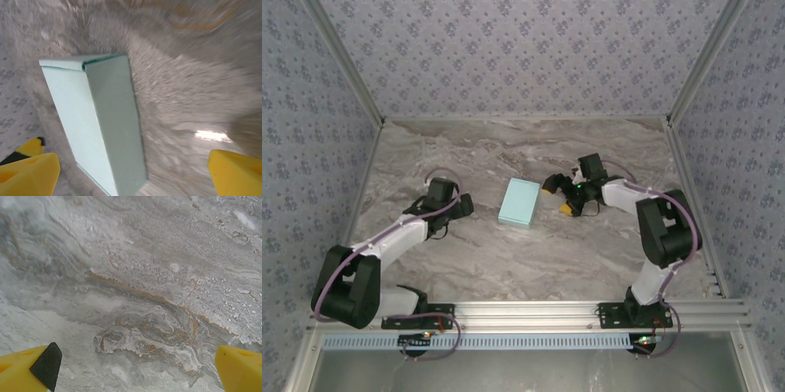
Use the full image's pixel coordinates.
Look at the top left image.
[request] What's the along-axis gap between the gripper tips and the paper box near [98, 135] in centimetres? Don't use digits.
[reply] Four centimetres
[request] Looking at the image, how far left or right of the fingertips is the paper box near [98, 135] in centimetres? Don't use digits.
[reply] Left: three centimetres
